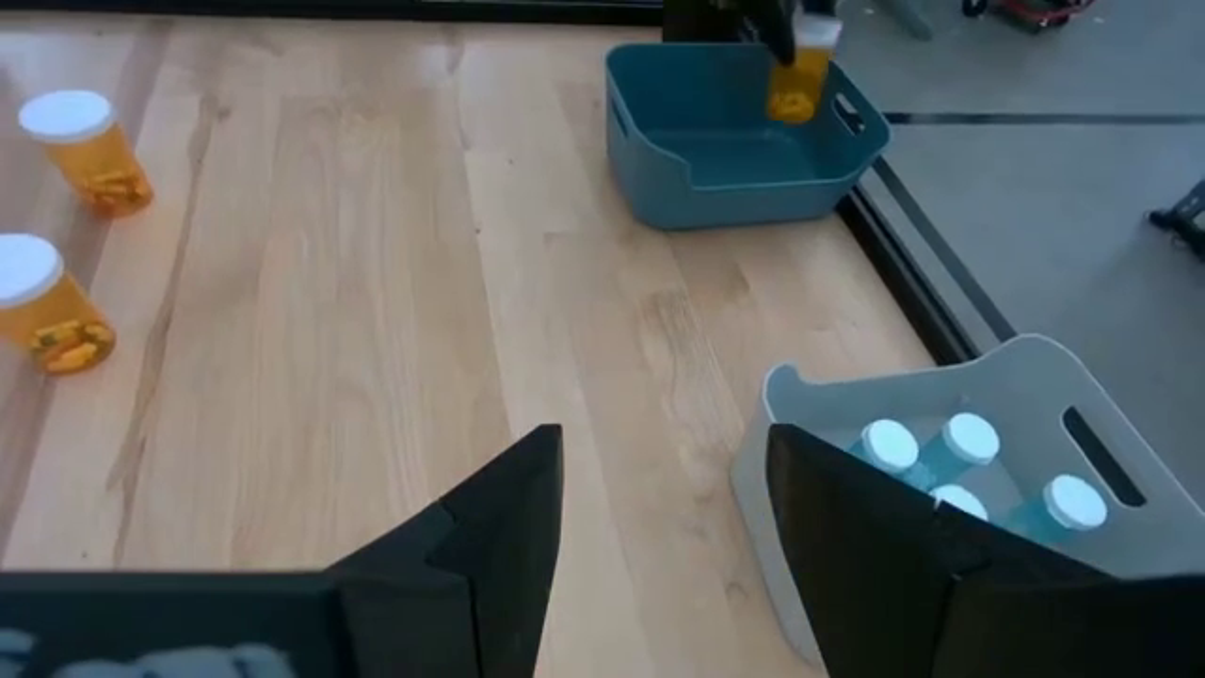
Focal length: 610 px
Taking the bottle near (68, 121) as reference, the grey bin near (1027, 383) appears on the right side in the photo.
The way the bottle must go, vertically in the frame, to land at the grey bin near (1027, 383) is down.
